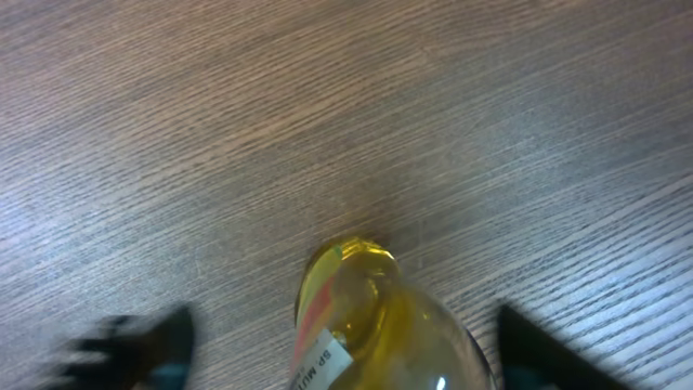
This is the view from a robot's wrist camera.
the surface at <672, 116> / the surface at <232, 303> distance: 10.9 inches
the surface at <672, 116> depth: 8.2 inches
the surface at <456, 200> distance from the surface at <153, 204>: 6.5 inches
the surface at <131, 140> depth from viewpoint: 7.3 inches
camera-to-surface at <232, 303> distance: 7.4 inches
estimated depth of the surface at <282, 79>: 7.6 inches
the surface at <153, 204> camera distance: 7.3 inches
